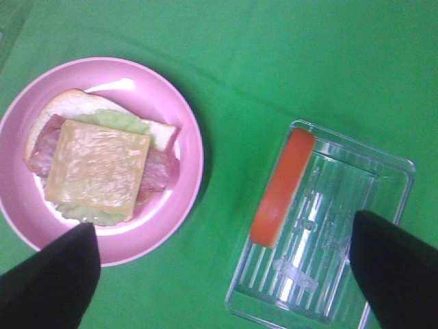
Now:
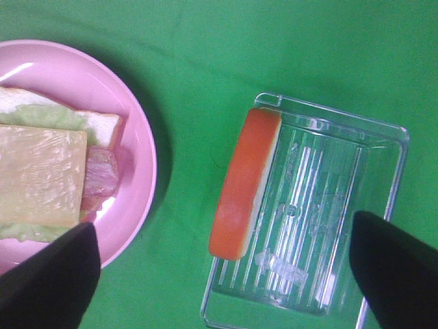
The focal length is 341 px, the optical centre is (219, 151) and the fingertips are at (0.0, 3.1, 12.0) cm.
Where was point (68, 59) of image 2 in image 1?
[142, 76]
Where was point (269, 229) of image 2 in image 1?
[289, 239]
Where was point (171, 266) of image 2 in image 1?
[200, 263]
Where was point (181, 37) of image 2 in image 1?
[232, 68]
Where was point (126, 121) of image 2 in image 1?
[179, 133]
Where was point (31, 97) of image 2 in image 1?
[107, 104]
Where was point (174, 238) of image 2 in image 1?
[205, 238]
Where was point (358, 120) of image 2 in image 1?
[374, 151]
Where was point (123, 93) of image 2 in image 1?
[182, 108]
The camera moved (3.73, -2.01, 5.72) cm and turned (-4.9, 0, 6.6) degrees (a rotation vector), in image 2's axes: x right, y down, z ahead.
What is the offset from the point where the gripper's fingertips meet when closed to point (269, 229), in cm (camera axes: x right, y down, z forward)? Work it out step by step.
Match in image 1: (289, 239)
Lens distortion: small
Corrected for the turn = (289, 239) rotated by (4.9, 0, -6.6) degrees = (296, 200)
Parallax in y = 200 − 229 = -29 px
Pixels from centre = 200 − 151 = 49 px
Depth = (focal length × move down − pixels from centre × move ahead) ÷ parallax = (341 × (-2.01) − 49 × 5.72) ÷ (-29) = (-685.41 − 280.28) ÷ (-29) = -965.69 ÷ (-29) = 33.3 cm
Right of the camera = (x − centre x) × depth ÷ focal length = (269 − 219) × 33.3 ÷ 341 = 4.9 cm
Down from the camera = (y − centre y) × depth ÷ focal length = (229 − 151) × 33.3 ÷ 341 = 7.6 cm
Offset = (right, down, depth) − fingertips = (4.9, 7.6, 33.3) − (0.0, 3.1, 12.0) = (4.9, 4.5, 21.3) cm
Between the fingers? no
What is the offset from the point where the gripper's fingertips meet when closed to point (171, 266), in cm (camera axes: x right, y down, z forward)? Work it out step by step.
Match in image 1: (200, 263)
Lens distortion: small
Corrected for the turn = (200, 263) rotated by (4.9, 0, -6.6) degrees = (211, 233)
Parallax in x = 211 − 171 = 40 px
Pixels from centre = 211 − 219 = -8 px
Depth = (focal length × move right − pixels from centre × move ahead) ÷ parallax = (341 × 3.73 − (-8) × 5.72) ÷ 40 = (1271.93 − (-45.76)) ÷ 40 = 1317.69 ÷ 40 = 32.9 cm
Right of the camera = (x − centre x) × depth ÷ focal length = (171 − 219) × 32.9 ÷ 341 = -4.6 cm
Down from the camera = (y − centre y) × depth ÷ focal length = (266 − 151) × 32.9 ÷ 341 = 11.1 cm
Offset = (right, down, depth) − fingertips = (-4.6, 11.1, 32.9) − (0.0, 3.1, 12.0) = (-4.6, 8.0, 20.9) cm
Between the fingers? no
